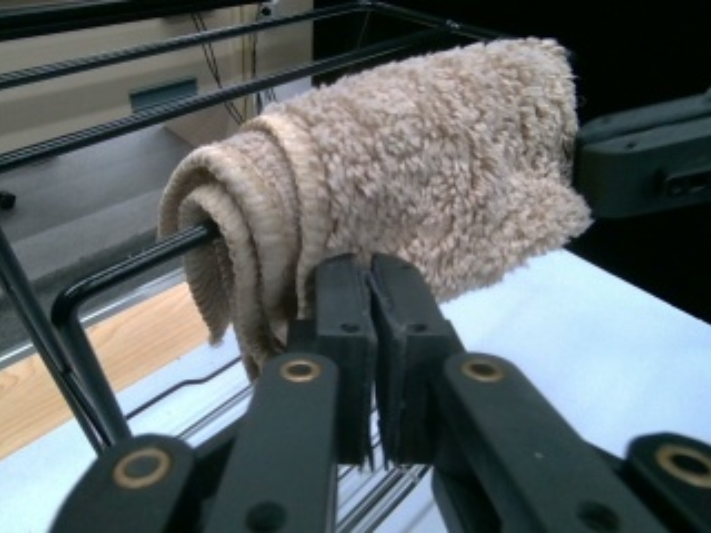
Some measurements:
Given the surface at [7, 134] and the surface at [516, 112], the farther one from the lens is the surface at [7, 134].
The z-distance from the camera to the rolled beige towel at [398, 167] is 12.4cm.
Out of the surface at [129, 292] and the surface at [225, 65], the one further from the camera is the surface at [225, 65].
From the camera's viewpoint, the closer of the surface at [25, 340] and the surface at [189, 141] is the surface at [25, 340].
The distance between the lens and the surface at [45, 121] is 115.0cm.
